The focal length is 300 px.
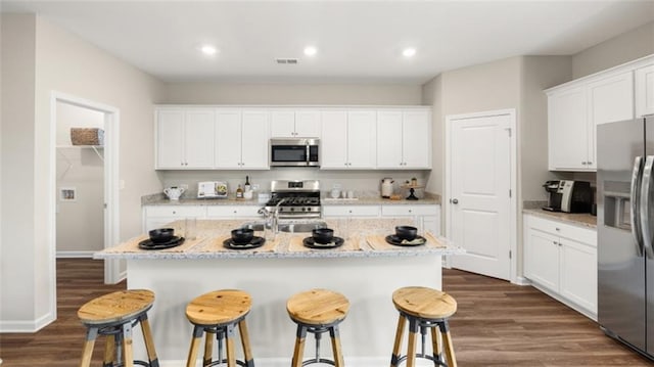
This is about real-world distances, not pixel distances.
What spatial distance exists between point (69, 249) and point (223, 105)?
3302 millimetres

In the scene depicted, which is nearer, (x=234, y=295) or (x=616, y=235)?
(x=234, y=295)

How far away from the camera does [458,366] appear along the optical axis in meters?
2.15

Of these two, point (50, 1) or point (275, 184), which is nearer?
point (50, 1)

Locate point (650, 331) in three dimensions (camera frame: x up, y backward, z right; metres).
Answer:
(-1.06, -2.13, 2.31)

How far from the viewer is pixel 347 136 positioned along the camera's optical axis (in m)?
4.57

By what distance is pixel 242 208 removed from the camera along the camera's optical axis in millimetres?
4254

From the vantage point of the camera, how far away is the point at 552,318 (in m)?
2.81

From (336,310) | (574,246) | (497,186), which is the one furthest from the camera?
(497,186)

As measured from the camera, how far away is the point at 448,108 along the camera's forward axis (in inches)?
164

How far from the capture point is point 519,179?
361 centimetres

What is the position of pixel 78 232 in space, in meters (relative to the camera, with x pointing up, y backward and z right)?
(-0.76, -4.65, -3.88)

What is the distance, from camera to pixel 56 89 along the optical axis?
9.22 ft

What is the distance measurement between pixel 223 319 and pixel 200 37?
282cm

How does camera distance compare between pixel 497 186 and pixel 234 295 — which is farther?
pixel 497 186

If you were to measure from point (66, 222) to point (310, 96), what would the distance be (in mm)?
4283

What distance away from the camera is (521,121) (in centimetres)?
361

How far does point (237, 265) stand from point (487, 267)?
3293 mm

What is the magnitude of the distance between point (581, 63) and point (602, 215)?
2125mm

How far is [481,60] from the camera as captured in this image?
12.4ft

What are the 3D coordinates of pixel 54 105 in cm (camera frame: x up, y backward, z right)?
(72, -278, -254)

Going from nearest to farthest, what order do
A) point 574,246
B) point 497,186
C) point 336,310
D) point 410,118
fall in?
1. point 336,310
2. point 574,246
3. point 497,186
4. point 410,118

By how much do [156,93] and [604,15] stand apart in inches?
213
